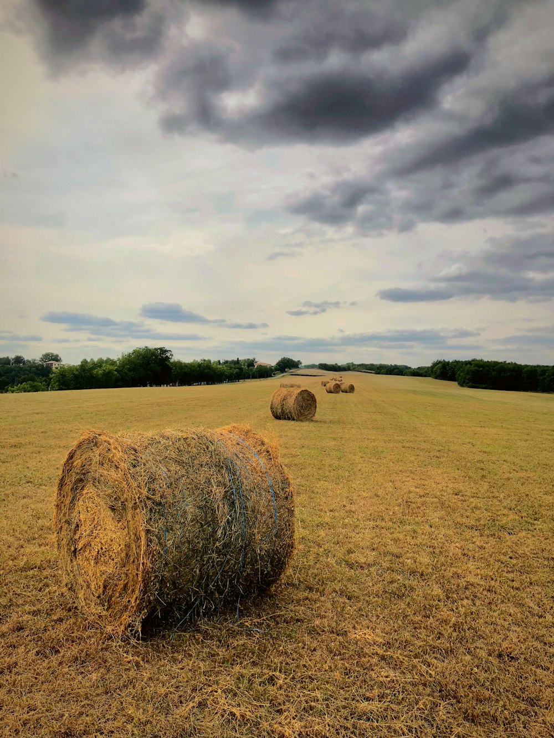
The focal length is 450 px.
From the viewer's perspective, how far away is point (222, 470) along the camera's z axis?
5434 mm

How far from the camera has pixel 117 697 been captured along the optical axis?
3883mm

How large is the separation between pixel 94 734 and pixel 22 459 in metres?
11.6

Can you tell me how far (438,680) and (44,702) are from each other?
348cm

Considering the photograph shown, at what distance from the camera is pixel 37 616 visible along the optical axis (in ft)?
16.8

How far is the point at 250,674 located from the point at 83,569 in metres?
2.58

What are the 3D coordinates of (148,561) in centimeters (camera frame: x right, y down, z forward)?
(-133, 199, 464)

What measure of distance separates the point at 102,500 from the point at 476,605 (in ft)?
15.7

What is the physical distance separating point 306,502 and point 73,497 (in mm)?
4970

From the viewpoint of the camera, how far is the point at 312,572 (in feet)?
20.5

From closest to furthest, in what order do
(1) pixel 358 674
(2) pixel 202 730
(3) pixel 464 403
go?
(2) pixel 202 730 → (1) pixel 358 674 → (3) pixel 464 403

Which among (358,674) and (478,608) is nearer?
(358,674)

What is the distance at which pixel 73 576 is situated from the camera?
18.4 ft

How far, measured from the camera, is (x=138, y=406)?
3184 cm

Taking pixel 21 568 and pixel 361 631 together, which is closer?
pixel 361 631

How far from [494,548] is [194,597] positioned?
512 centimetres

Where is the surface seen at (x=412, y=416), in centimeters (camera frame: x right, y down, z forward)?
(861, 299, 2850)

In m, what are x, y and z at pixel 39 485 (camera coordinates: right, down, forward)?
(-5.58, 2.73, 10.52)

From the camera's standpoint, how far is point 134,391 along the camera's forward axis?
51.3m

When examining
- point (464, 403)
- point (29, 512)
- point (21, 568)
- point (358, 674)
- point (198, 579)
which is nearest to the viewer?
point (358, 674)

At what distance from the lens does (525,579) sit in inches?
249

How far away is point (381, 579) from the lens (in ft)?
20.0

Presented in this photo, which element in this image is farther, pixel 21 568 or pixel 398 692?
pixel 21 568
